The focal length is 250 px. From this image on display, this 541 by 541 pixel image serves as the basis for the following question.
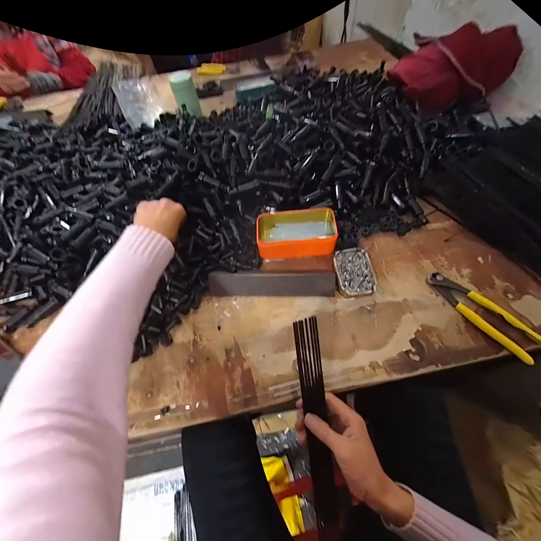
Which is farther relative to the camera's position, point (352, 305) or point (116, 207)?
point (116, 207)

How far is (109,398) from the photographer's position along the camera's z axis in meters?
0.226

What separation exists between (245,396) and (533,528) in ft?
1.462

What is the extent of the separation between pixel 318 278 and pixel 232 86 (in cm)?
73.2

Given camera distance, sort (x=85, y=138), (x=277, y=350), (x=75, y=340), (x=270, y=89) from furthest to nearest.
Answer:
(x=270, y=89)
(x=85, y=138)
(x=277, y=350)
(x=75, y=340)

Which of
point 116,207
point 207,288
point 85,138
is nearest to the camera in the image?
point 207,288

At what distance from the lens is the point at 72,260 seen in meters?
0.463

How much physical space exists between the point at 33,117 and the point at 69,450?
1.075 m

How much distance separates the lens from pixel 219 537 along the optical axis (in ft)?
1.137

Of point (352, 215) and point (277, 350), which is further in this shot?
point (352, 215)

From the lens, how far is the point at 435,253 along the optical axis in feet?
1.448

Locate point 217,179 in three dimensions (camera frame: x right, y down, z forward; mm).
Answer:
(-113, -192, 525)

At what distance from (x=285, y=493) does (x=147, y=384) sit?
774 millimetres

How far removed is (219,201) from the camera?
20.09 inches

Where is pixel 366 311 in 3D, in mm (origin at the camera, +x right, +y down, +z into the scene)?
(158, 67, 406)

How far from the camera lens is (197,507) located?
1.189 ft

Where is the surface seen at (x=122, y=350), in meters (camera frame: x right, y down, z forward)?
(-0.154, 0.084, 0.260)

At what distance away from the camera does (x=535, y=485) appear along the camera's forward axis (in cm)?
35.7

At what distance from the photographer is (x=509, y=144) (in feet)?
1.513

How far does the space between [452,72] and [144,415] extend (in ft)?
2.764

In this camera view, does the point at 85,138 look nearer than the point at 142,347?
No

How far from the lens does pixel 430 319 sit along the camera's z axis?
0.386 m

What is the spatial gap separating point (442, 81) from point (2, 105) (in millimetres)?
1354
